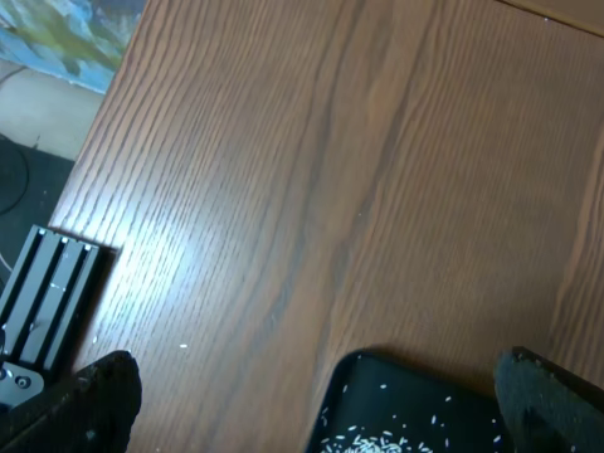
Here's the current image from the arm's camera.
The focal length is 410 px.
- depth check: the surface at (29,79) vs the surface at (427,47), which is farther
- the surface at (29,79)
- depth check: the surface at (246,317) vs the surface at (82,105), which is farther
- the surface at (82,105)
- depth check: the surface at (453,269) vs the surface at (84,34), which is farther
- the surface at (84,34)
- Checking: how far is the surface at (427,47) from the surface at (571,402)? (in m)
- about 0.388 m
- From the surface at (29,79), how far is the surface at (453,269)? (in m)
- about 1.310 m
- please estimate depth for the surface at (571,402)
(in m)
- about 0.067 m
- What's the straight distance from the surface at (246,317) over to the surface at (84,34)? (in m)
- about 0.810 m
